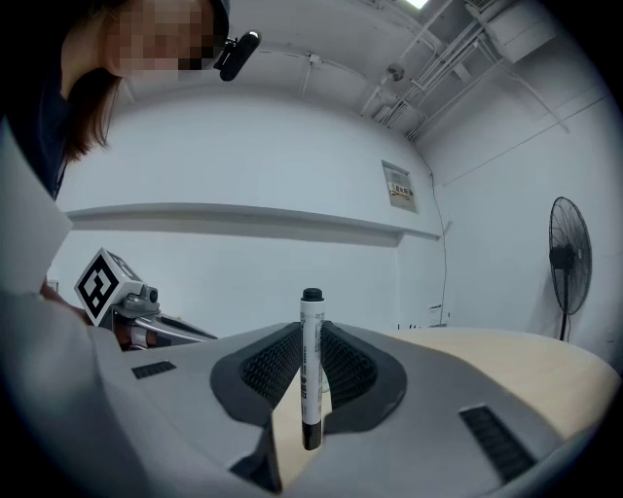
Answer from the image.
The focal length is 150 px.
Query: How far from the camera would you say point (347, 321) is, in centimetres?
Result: 105.1 centimetres
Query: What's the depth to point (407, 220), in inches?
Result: 47.9 inches
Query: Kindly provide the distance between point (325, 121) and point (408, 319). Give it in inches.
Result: 81.3 inches
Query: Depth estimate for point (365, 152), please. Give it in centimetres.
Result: 124.0 centimetres
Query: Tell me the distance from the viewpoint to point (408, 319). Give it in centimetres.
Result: 113.5 centimetres
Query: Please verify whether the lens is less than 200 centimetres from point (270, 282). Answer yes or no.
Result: yes
